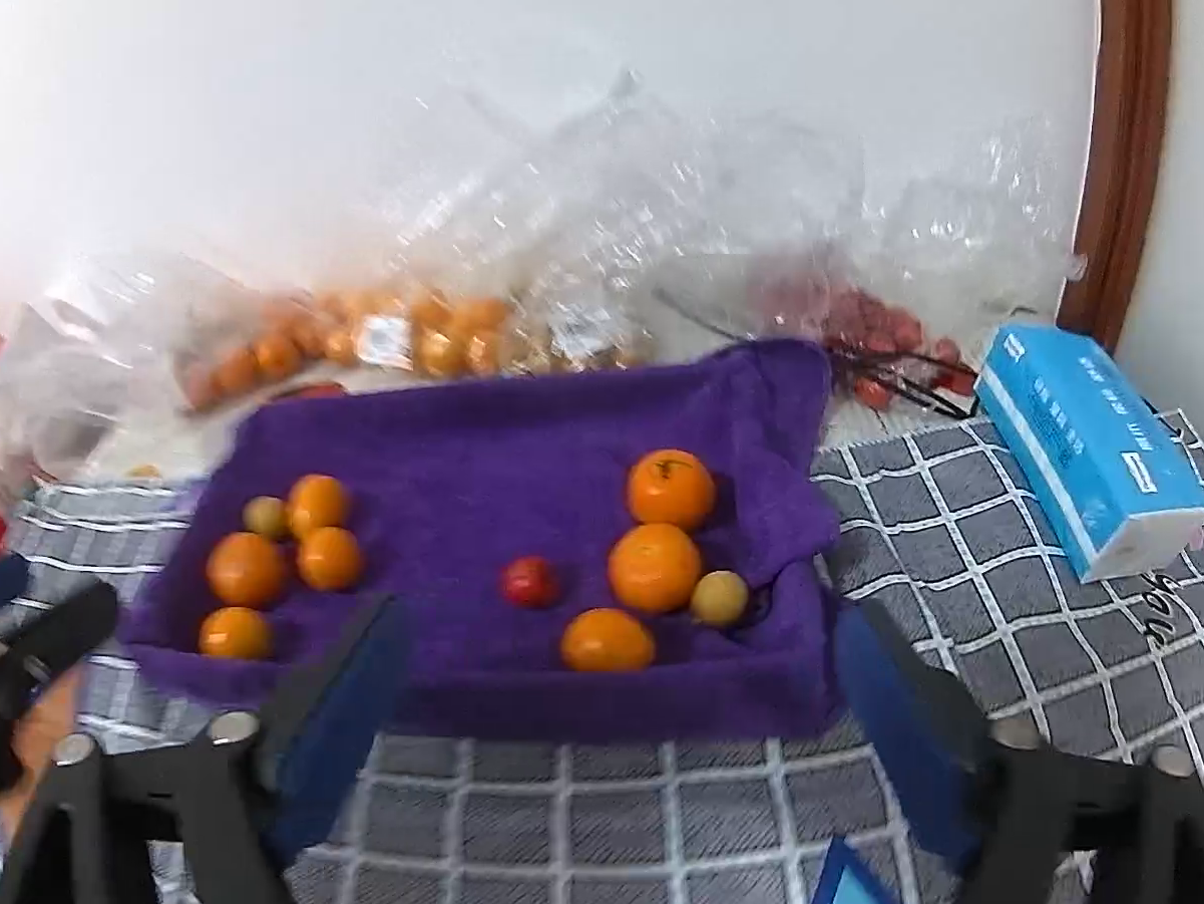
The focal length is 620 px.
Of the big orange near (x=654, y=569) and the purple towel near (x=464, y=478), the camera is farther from the purple towel.
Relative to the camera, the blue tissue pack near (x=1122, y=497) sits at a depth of 22.3 cm.
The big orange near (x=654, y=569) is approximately 4.2 cm in width.
